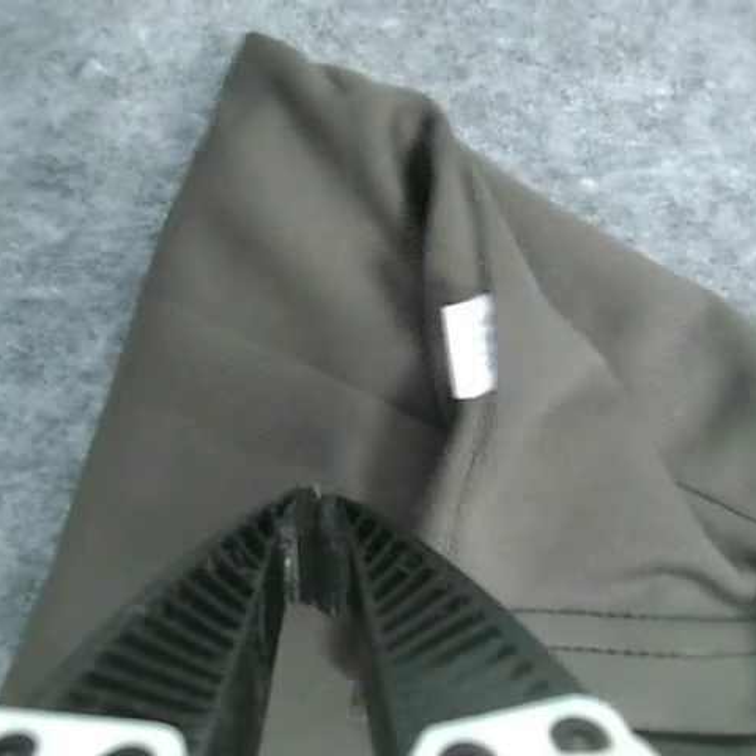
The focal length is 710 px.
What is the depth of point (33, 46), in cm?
16.4
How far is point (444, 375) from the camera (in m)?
0.142
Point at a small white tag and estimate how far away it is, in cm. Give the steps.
Position in the image: (468, 322)
Endpoints: (466, 301), (478, 395)
Span in pixels = sqrt((478 - 466)^2 + (395 - 301)^2) = 95 px
Actual span: about 1.9 cm
Depth = focal length * actual span / span in pixels = 710 * 1.9 / 95 = 14.2 cm
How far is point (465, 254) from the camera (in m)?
0.143
